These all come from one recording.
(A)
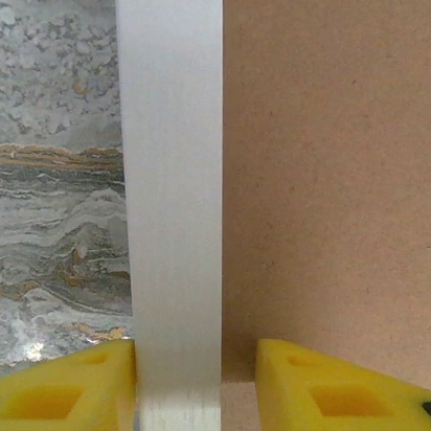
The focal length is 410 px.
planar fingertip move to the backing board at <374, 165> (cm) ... right by 4.2; up by 3.9
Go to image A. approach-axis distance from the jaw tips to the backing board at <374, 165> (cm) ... 2.4
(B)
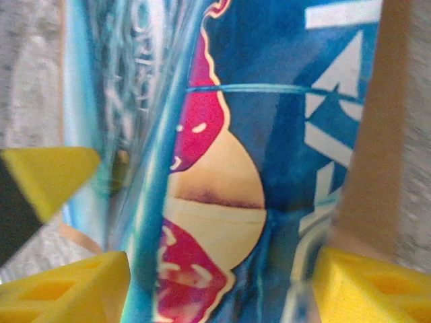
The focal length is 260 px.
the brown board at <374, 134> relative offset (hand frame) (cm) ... right by 6.1; up by 3.7; forward by 2.8
